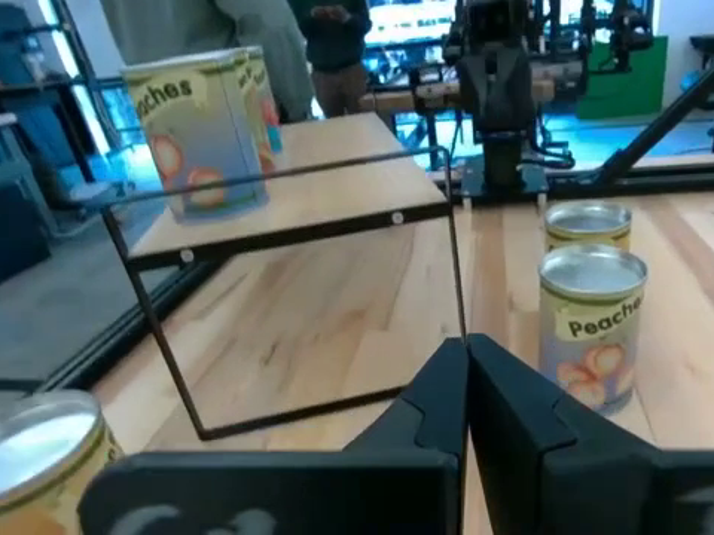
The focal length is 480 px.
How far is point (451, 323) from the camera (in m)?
0.447
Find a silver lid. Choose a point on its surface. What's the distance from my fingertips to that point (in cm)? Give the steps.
Where the fingertips would meet: at (462, 356), depth ≈ 11.0 cm
Silver lid: at (597, 272), depth ≈ 31.3 cm
Ahead = object depth - fingertip depth = 31.3 - 11.0 = 20.3 cm
Right of the fingertips ≈ 10.6 cm
Down from the fingertips ≈ -1.9 cm
Straight-line distance = √(ahead² + right² + down²) = √(20.3² + 10.6² + (-1.9)²) = 23.0 cm
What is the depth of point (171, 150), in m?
0.296
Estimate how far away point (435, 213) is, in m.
0.311
